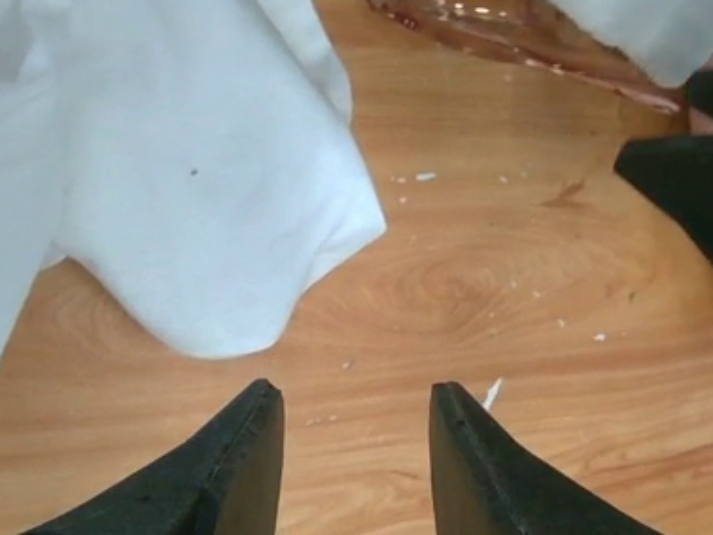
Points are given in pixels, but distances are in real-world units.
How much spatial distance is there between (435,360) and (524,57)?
0.421 feet

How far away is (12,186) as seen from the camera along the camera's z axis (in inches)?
7.91

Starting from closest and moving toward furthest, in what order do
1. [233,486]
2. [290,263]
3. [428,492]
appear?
1. [233,486]
2. [290,263]
3. [428,492]

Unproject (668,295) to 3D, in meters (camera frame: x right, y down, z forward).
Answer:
(0.153, 0.014, 0.399)

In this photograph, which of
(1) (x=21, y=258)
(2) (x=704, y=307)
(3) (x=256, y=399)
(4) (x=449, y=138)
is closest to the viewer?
(3) (x=256, y=399)

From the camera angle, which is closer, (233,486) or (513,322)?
(233,486)

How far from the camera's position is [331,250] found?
0.27 m

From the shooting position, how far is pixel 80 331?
0.27m

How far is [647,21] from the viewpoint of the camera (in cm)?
25.2

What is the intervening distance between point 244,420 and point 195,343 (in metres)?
0.15

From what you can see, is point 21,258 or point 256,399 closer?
point 256,399

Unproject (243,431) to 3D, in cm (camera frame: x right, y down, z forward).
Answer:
(-1.6, 2.3, 11.1)

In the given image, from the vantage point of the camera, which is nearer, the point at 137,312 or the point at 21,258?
the point at 21,258

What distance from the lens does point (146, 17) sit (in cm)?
22.0

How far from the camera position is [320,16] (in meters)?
0.29

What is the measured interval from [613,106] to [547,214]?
2.28 inches

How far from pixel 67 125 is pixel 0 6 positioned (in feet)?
0.11

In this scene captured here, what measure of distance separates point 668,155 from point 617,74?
13.3cm

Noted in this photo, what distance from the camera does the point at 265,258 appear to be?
25.8cm

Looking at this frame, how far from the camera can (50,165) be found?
0.21 metres

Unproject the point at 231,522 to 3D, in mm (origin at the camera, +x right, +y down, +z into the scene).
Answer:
(-14, 28, 90)

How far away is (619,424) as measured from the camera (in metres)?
0.40

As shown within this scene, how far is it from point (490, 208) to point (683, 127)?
0.12 meters
